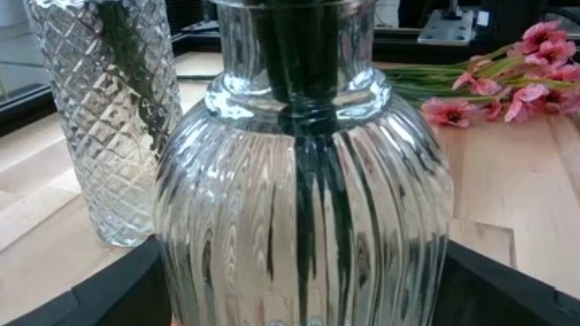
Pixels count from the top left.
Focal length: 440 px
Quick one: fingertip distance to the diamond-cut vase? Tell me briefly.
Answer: approx 0.117m
